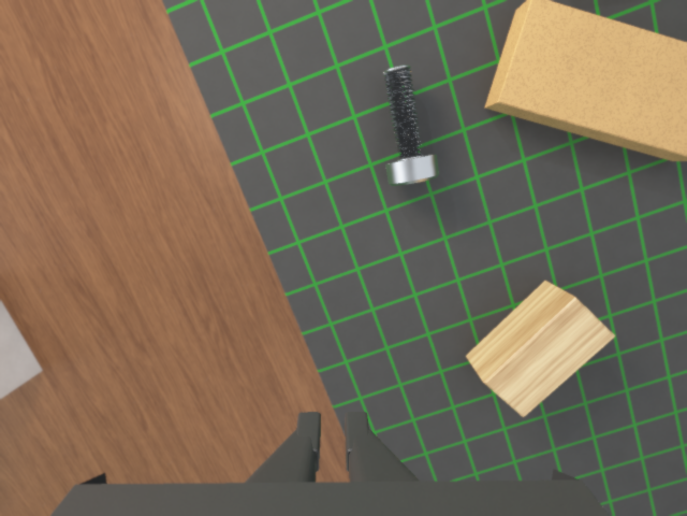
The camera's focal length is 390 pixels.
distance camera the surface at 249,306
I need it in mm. 1218 mm
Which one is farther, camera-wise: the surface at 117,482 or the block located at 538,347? the surface at 117,482
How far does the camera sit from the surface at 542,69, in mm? 269 mm
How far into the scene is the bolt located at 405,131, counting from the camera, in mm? 280 mm
